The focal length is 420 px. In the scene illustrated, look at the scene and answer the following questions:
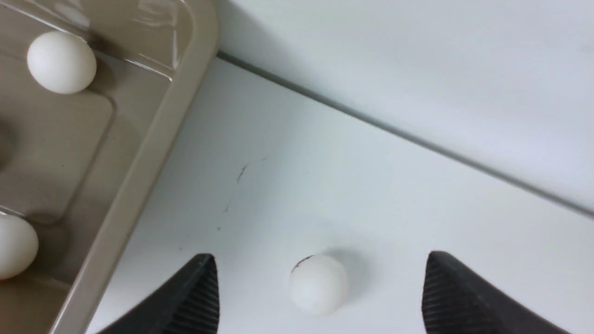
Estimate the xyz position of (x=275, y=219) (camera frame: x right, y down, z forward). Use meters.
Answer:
(-0.022, 0.032, 0.301)

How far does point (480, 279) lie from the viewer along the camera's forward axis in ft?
0.320

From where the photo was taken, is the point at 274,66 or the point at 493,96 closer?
the point at 493,96

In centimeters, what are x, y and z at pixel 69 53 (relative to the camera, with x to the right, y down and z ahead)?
(-14.5, -7.5, 25.9)

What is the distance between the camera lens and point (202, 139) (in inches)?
11.88

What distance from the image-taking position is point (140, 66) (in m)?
0.301

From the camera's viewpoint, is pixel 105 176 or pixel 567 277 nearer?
pixel 105 176

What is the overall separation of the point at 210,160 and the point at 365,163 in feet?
0.372

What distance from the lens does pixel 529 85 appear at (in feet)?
0.642

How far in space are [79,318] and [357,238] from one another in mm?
181

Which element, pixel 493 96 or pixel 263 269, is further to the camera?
pixel 263 269

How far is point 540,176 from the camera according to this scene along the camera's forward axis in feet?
0.968

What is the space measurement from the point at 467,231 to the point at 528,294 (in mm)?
64

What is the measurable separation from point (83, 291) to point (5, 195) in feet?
0.435

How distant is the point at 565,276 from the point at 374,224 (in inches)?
5.98

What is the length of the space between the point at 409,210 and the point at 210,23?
0.620ft

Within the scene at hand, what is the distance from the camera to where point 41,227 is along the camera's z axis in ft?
0.916

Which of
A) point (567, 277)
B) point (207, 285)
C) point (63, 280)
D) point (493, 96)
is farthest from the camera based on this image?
point (567, 277)

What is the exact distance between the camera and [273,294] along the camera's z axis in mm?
294

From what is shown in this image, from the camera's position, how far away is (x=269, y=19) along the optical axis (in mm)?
241

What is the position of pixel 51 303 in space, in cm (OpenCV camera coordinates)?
(-15.4, 7.8, 25.7)

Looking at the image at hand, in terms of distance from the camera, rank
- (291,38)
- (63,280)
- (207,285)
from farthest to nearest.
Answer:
(63,280) → (291,38) → (207,285)

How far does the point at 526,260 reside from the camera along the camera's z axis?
1.044 feet
